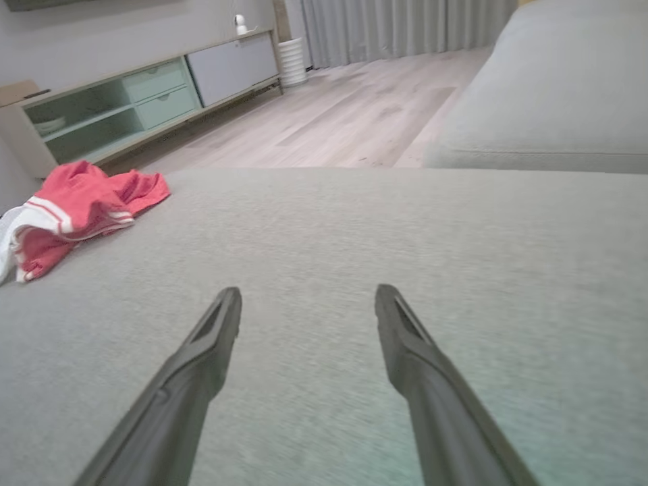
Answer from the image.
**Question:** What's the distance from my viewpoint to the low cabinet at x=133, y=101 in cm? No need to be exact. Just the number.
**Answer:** 185

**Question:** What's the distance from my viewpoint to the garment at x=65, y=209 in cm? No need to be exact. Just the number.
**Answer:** 37

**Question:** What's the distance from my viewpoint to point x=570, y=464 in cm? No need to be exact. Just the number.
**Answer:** 11

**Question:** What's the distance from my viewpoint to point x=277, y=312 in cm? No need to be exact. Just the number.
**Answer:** 20

